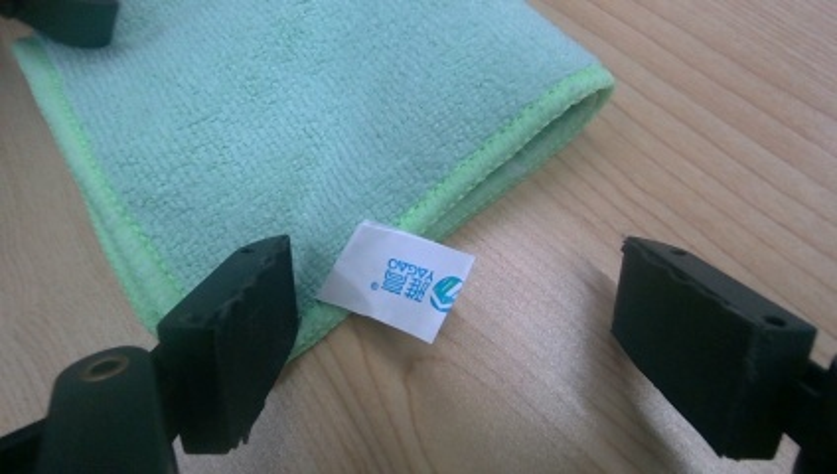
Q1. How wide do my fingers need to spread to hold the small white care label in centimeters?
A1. Probably around 2 centimeters.

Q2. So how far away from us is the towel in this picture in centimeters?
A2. It's roughly 10 centimeters from the lens.

